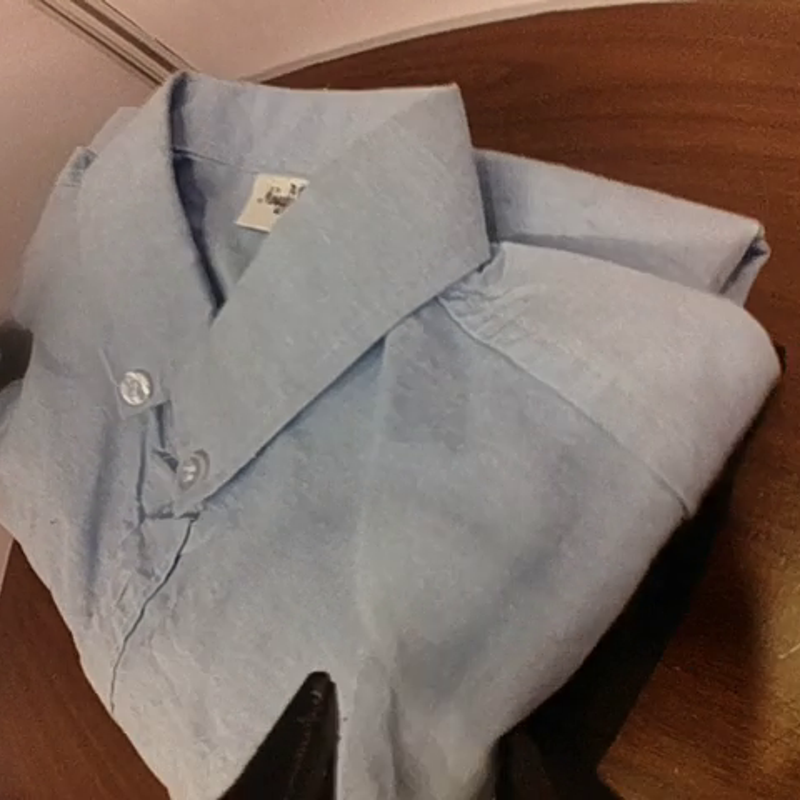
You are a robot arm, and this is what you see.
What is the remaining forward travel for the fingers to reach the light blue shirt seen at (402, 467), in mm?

53mm

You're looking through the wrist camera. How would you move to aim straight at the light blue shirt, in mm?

left 2mm, then up 18mm

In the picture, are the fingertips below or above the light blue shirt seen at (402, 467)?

below

